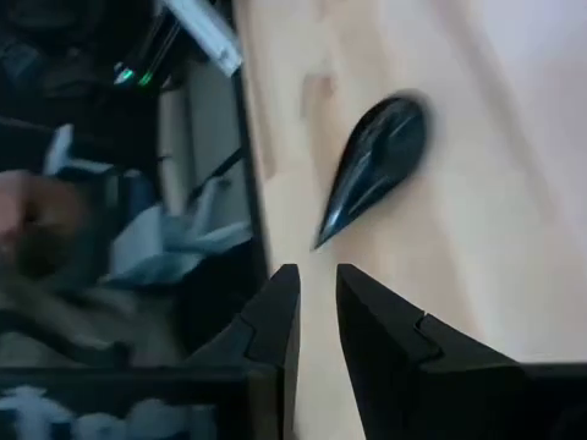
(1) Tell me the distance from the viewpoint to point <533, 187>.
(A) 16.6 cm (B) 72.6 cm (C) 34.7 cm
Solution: (A) 16.6 cm
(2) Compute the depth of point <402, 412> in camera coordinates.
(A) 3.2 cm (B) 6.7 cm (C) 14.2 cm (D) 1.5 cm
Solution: (B) 6.7 cm
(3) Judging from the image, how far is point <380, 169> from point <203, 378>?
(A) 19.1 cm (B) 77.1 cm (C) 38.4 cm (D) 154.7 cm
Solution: (A) 19.1 cm
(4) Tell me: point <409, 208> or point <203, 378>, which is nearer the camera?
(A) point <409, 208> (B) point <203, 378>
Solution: (B) point <203, 378>
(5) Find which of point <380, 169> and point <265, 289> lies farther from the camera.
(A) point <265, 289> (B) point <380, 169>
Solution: (B) point <380, 169>
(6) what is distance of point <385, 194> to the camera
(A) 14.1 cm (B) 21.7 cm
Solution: (B) 21.7 cm
